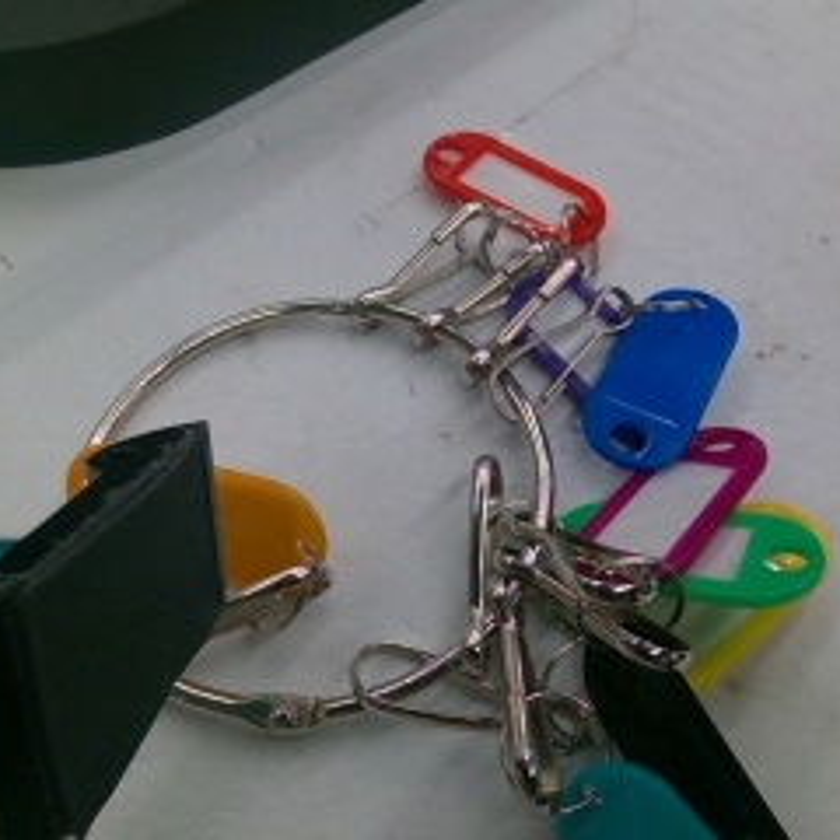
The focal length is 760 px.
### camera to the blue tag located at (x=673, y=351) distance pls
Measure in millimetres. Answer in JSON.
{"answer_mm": 158}

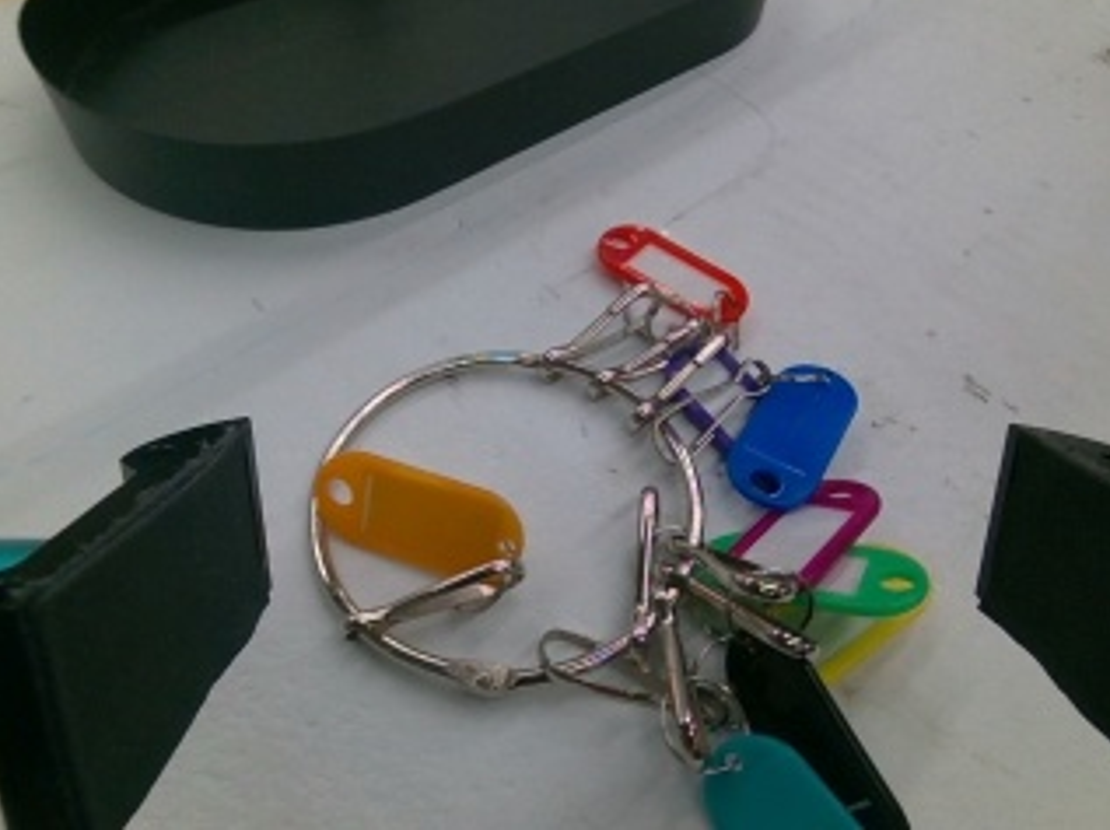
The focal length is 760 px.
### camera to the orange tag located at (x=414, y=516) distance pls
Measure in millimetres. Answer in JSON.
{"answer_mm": 163}

